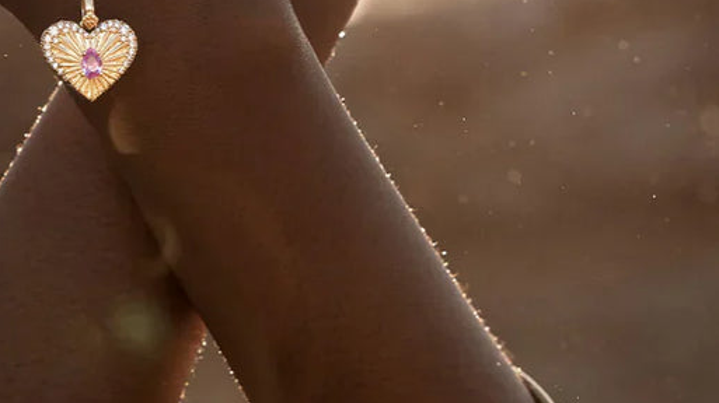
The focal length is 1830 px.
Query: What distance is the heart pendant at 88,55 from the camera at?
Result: Roughly 14.4 inches
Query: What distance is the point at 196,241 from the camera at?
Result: Roughly 14.1 inches
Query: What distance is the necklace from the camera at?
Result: Roughly 14.5 inches
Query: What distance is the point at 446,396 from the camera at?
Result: Roughly 13.5 inches
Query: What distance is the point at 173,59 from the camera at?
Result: Roughly 14.3 inches
